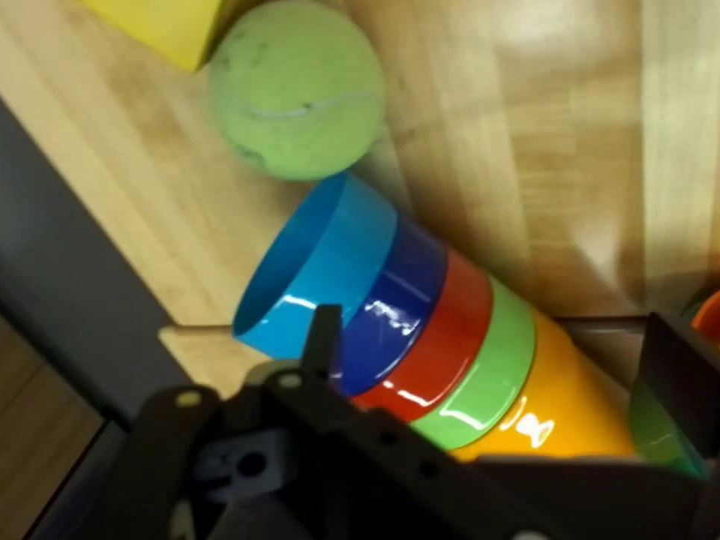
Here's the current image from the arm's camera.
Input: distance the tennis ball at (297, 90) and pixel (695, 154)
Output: Roughly 0.163 meters.
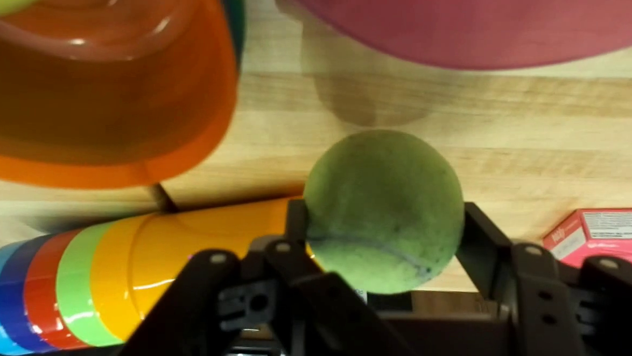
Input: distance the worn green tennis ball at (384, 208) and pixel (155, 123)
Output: Roughly 0.081 meters.
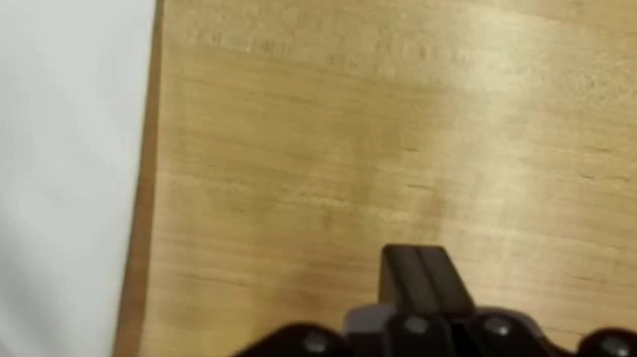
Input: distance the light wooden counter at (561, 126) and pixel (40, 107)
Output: Roughly 0.164 meters.
